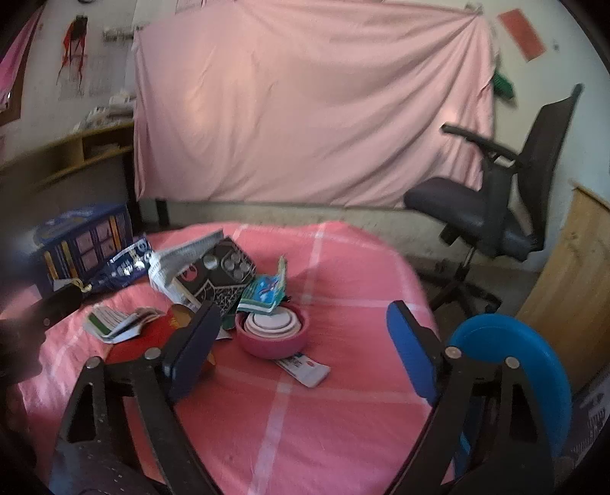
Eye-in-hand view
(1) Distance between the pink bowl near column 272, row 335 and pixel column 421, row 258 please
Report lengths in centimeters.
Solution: around 127.3 centimeters
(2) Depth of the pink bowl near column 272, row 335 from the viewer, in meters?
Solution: around 0.152 meters
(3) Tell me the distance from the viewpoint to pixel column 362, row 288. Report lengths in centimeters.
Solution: around 22.3 centimeters
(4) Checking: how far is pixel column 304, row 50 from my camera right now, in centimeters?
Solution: around 79.0 centimeters
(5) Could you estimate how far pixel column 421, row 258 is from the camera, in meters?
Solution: around 1.212 meters
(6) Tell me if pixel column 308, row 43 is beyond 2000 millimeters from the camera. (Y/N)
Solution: N
